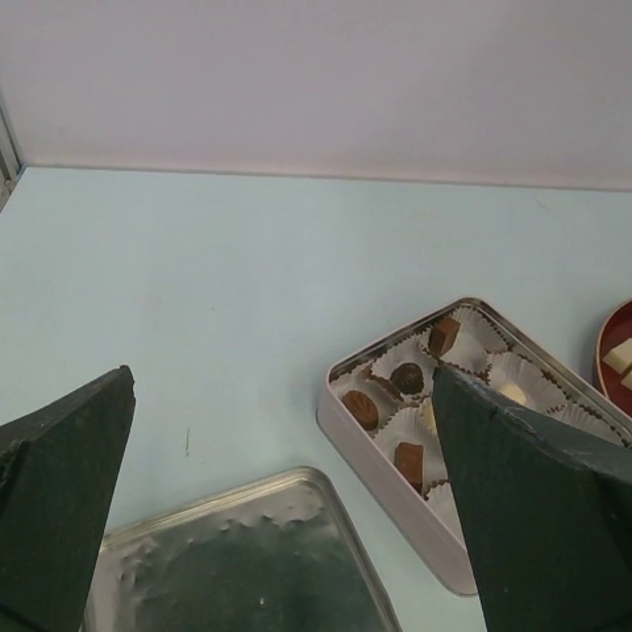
Is the tin at (x=389, y=489) to the left or right of the silver lid at (x=242, y=566) in the image?

right

Would the fingertips end up short of the tin at (x=389, y=489) if the gripper moved forward exactly 8.7 cm? Write 1 for yes and 0 for no.

0

